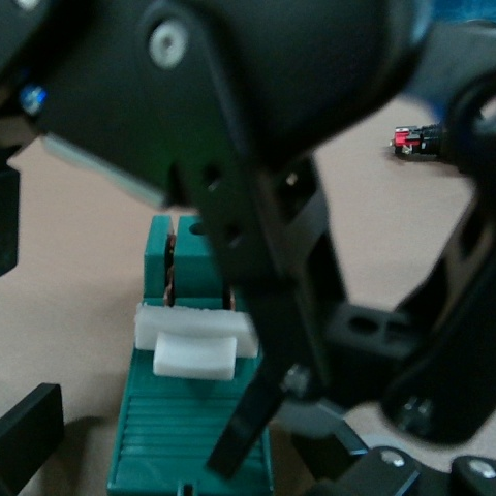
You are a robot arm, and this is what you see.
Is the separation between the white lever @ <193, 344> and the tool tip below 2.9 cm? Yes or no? no
